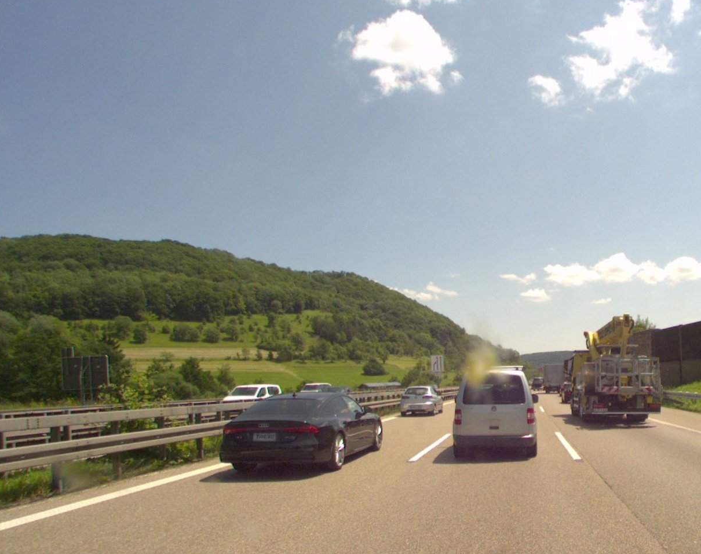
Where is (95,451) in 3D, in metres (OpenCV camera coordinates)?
(-4.03, 2.92, 10.47)

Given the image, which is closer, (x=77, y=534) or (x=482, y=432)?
(x=77, y=534)

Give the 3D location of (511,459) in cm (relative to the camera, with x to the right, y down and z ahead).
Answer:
(316, 353, 1051)

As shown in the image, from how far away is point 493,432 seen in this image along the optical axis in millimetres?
10204

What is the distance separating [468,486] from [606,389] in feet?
35.3

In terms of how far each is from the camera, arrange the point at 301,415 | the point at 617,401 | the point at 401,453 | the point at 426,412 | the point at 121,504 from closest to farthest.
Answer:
the point at 121,504 → the point at 301,415 → the point at 401,453 → the point at 617,401 → the point at 426,412

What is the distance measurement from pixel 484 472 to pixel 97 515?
17.6ft

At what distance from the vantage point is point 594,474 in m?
8.12

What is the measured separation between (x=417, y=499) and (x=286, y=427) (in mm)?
2696

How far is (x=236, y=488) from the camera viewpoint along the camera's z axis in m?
8.94

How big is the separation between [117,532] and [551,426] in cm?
1483

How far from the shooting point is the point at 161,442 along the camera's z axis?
478 inches

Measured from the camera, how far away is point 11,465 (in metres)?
9.02

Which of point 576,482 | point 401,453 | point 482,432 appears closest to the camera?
point 576,482

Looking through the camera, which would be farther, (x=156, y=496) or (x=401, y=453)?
(x=401, y=453)

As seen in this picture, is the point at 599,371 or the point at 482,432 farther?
the point at 599,371

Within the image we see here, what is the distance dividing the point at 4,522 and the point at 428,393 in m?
19.4

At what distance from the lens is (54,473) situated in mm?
10286

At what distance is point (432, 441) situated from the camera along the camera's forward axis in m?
14.5

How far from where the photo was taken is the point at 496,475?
8.56 metres

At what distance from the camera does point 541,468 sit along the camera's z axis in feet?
29.6

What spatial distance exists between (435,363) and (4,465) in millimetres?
45776

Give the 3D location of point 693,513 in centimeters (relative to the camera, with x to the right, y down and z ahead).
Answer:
(372, 250, 516)
